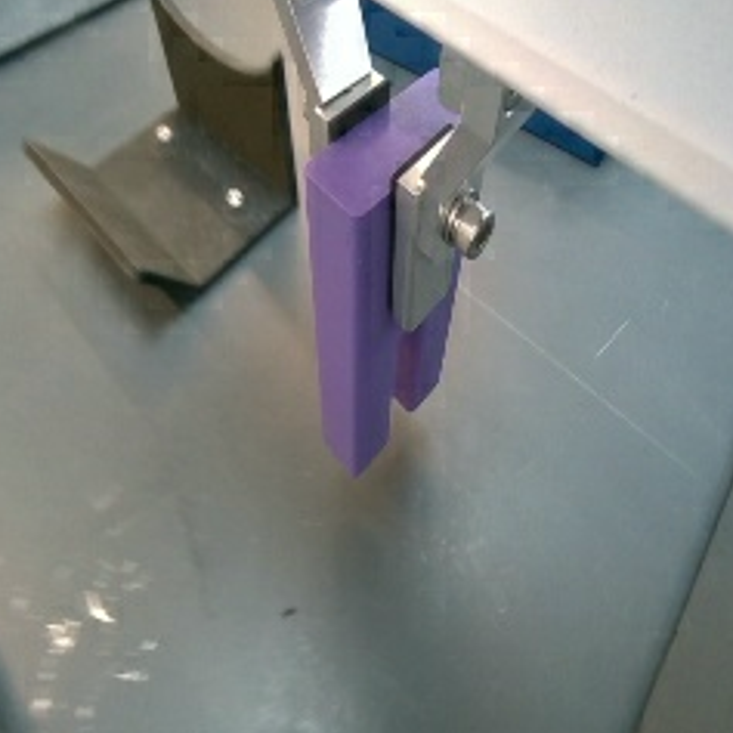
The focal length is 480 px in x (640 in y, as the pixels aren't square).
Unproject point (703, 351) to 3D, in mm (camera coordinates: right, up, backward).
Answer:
(177, 6, -252)

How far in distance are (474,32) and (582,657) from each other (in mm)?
181

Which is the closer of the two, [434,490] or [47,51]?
[434,490]

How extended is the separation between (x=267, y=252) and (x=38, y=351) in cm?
13.0

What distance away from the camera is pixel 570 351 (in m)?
0.25

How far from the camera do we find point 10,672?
0.617 feet

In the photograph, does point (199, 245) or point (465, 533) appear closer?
point (465, 533)

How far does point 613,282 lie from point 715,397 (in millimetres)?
67

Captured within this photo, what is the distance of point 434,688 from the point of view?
0.18m

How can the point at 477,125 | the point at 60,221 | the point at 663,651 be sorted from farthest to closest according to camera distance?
the point at 60,221
the point at 663,651
the point at 477,125

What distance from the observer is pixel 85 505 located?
0.22 metres

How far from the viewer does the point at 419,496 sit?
21.9cm

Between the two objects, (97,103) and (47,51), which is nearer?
(97,103)

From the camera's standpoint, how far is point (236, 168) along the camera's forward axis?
30.9 centimetres

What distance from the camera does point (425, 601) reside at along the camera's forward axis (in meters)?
0.20

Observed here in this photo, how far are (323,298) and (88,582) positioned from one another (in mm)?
147

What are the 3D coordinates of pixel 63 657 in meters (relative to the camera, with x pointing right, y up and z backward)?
(-0.121, -0.087, -0.190)

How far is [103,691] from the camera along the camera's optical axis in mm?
185

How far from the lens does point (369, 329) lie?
0.14 m

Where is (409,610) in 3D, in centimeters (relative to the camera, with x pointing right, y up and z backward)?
(1.8, -7.5, -19.7)

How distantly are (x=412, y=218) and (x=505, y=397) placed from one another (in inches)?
5.51

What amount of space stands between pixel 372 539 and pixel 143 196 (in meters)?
0.22

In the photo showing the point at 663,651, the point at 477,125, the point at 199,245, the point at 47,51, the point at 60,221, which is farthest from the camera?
the point at 47,51
